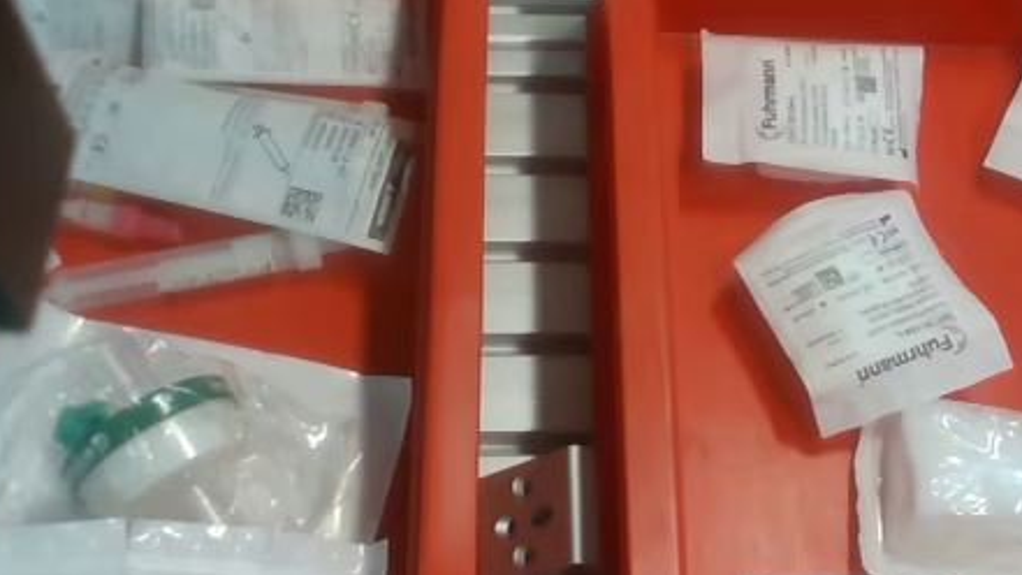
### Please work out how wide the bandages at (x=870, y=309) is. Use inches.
3

